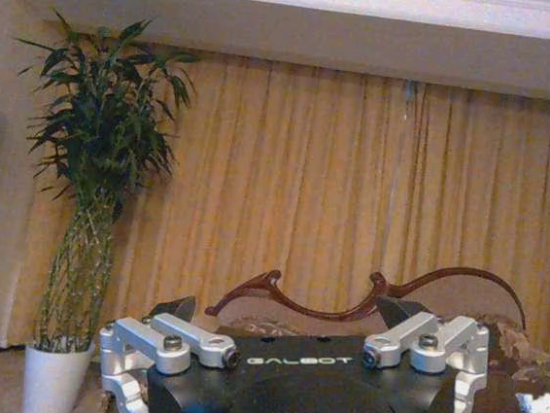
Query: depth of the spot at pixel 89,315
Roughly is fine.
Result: 202 cm
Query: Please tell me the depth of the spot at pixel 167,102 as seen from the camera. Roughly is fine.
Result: 275 cm
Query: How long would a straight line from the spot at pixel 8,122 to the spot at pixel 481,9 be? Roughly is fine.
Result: 278 cm
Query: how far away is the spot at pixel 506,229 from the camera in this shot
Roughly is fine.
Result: 263 cm
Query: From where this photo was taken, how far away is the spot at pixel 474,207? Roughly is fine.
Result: 266 cm
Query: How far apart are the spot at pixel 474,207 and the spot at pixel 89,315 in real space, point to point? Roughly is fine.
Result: 253 cm
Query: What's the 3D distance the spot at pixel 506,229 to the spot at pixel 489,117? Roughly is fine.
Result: 80 cm
